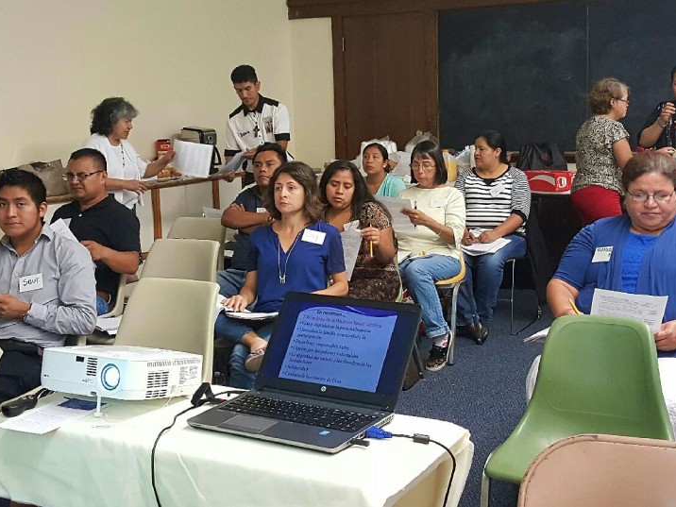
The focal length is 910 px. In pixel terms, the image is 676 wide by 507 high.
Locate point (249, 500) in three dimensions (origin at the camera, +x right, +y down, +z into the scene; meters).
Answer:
(-0.18, 0.50, 1.85)

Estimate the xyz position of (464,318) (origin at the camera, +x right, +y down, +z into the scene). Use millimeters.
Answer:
(774, 397, 5541)

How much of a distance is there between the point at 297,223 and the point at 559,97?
178 inches

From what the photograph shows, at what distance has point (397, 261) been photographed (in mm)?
4567

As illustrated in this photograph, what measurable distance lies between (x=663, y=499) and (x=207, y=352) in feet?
5.22

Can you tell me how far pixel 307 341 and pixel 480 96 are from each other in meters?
6.20

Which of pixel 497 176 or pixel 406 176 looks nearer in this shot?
pixel 497 176

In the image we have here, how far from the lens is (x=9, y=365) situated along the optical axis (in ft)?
10.1

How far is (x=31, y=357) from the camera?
124 inches

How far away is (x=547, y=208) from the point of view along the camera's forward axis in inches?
250

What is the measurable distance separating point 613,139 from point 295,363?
3646mm

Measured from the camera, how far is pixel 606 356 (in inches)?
102

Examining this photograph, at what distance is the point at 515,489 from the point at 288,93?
6.59 metres

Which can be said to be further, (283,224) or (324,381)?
(283,224)

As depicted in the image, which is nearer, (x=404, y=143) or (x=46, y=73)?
(x=46, y=73)

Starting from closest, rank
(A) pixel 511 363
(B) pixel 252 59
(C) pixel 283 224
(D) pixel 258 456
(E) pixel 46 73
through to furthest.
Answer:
(D) pixel 258 456 → (C) pixel 283 224 → (A) pixel 511 363 → (E) pixel 46 73 → (B) pixel 252 59

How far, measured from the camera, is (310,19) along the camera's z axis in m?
8.87

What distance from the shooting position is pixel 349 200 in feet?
14.5

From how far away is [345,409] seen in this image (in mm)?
2082

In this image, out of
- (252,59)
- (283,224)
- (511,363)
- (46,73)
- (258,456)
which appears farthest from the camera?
(252,59)

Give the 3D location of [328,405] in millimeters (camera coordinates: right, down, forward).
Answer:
(-23, 354, 2111)

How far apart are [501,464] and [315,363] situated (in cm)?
63

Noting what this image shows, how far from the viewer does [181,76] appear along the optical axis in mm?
7625
